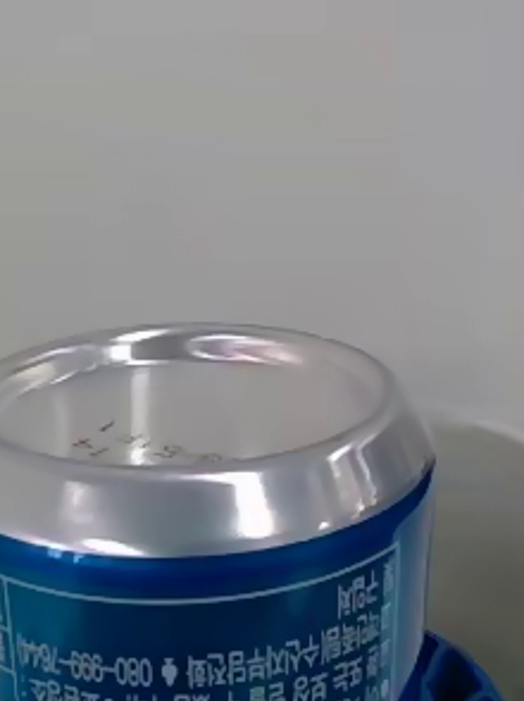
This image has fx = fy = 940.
<question>Under 100 cm from the camera, point column 348, row 234?
A. Yes
B. No</question>
<answer>A</answer>
<question>Distance of point column 451, row 439 from the lens?
A. 31.1 cm
B. 48.8 cm</question>
<answer>B</answer>
<question>Report the depth value at point column 456, row 606.
A. 98.6 cm
B. 52.1 cm</question>
<answer>B</answer>
<question>How far does the camera sit from point column 498, row 156?
A. 88.4 cm
B. 51.0 cm
C. 17.0 cm
D. 29.4 cm</question>
<answer>B</answer>
<question>Estimate depth: point column 410, row 320.
A. 51.8 cm
B. 81.5 cm</question>
<answer>A</answer>
<question>As seen in the photo, which lies farther from the camera: point column 437, row 318 or point column 284, row 215?
A. point column 437, row 318
B. point column 284, row 215</question>
<answer>A</answer>
<question>Distance from point column 284, row 215 to point column 498, row 156?
A. 3.3 cm
B. 5.4 cm
C. 8.7 cm
D. 14.1 cm</question>
<answer>D</answer>
